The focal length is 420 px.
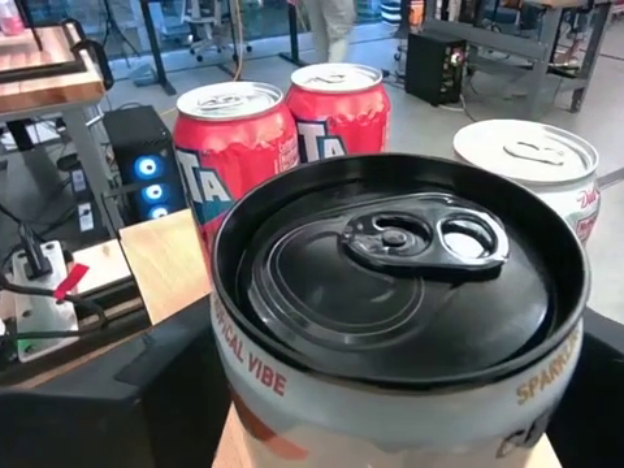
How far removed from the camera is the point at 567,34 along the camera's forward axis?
293.3cm

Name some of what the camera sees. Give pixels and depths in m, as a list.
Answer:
- black-topped can (399, 278): 0.071 m

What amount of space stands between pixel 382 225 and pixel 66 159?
247.2 cm

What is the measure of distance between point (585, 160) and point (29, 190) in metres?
2.38

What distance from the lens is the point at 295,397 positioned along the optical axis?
0.203ft

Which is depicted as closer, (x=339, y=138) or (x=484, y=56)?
(x=339, y=138)

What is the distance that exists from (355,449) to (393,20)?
17.078ft

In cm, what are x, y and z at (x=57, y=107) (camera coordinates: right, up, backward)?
(-69.9, 35.1, -121.1)

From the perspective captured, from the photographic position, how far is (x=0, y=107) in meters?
1.15

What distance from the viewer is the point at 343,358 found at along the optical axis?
0.204 ft

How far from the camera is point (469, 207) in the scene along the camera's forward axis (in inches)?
3.33

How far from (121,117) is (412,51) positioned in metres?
2.38

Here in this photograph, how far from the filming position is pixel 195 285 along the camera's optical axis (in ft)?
0.95

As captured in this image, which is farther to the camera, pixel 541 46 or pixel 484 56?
pixel 484 56

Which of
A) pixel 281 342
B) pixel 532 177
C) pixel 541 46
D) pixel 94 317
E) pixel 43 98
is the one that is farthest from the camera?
pixel 541 46

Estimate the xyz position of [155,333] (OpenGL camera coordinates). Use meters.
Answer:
(-0.028, -0.018, -0.078)

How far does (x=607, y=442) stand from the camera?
6.7 centimetres

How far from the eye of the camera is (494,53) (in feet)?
11.74
